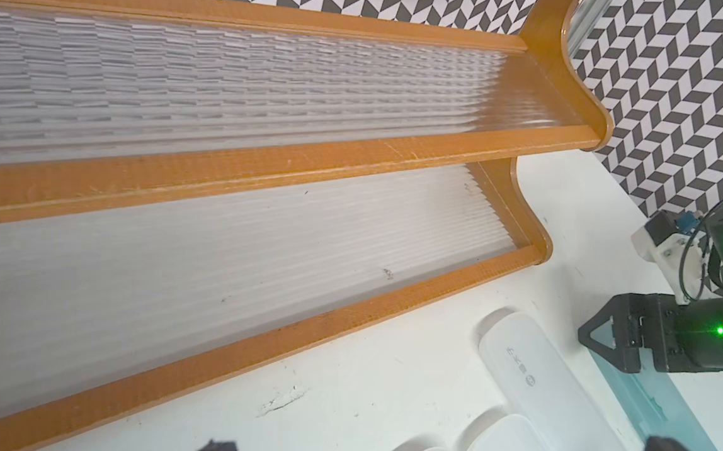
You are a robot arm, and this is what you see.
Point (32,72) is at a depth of 21.6 cm.
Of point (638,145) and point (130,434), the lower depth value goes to point (130,434).
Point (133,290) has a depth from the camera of 32.3 cm.
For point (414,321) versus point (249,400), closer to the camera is point (249,400).
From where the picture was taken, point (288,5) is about 43.6 cm away.
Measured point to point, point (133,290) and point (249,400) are 10.9 cm apart.
